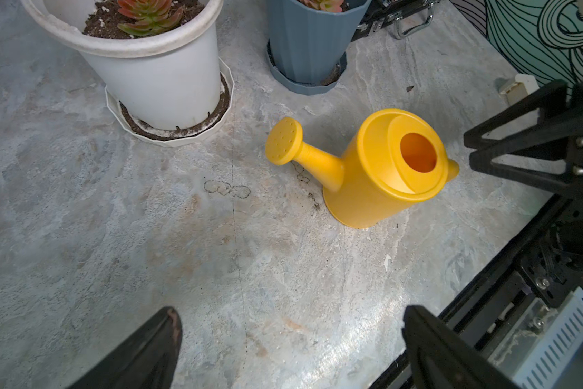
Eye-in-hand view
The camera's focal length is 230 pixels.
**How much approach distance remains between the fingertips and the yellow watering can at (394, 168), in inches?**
5.0 in

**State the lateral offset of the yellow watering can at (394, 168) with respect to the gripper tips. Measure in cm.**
right: 9.1 cm

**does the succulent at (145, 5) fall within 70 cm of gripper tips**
yes

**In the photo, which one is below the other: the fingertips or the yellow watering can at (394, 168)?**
the fingertips

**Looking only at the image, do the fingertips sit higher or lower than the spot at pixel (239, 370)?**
higher

